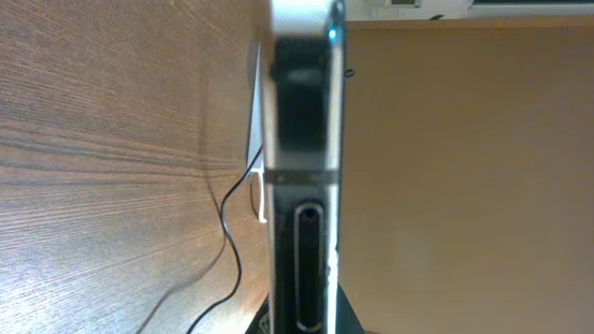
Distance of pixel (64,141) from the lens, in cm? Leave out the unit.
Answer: 24.3
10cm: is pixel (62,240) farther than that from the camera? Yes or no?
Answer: Yes
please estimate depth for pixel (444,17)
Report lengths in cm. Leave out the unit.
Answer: 89.8
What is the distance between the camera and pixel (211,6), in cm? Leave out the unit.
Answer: 41.3
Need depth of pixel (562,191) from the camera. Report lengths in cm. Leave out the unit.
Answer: 80.0
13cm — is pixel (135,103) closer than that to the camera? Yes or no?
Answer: No
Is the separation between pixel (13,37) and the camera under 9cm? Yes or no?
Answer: No
